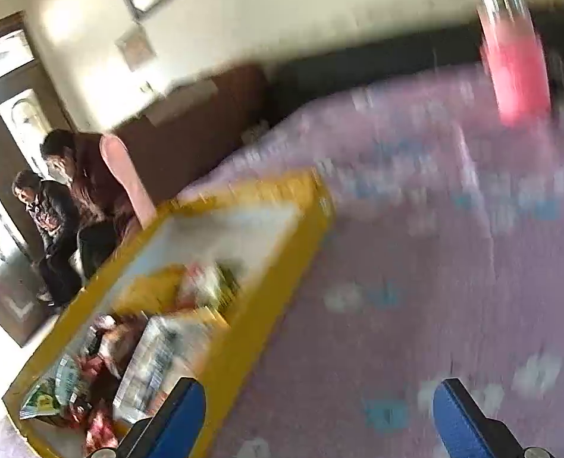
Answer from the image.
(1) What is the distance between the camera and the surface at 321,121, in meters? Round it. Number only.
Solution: 0.68
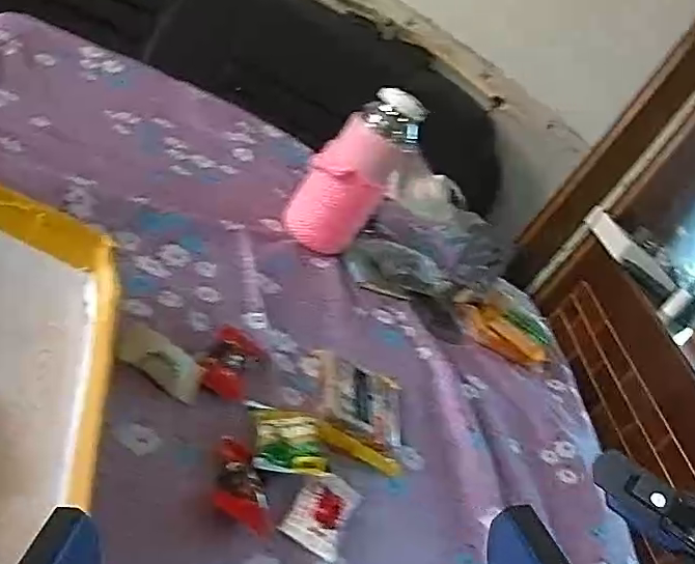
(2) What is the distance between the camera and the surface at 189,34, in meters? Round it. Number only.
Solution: 1.54
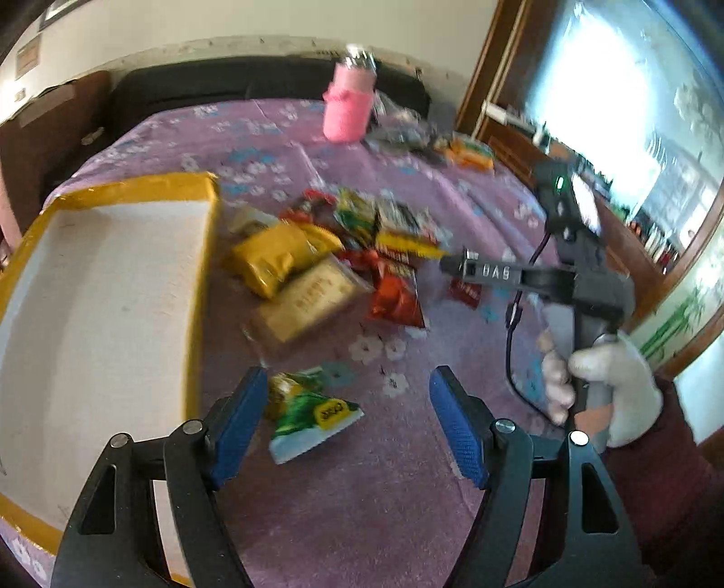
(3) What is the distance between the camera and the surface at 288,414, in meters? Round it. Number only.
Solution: 0.13
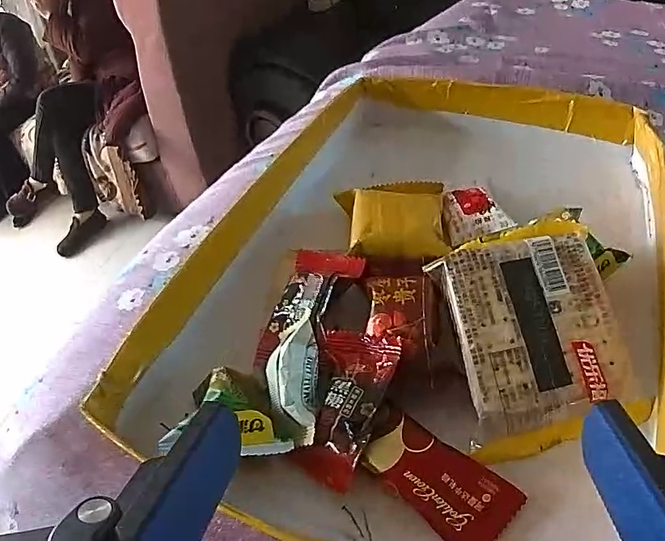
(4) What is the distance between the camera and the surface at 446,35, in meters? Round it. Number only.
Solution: 0.52
